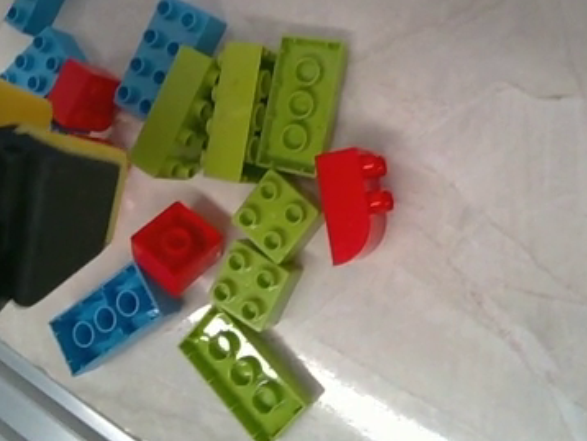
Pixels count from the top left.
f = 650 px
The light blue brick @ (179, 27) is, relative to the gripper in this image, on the left.
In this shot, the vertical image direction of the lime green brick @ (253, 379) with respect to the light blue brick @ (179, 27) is down.
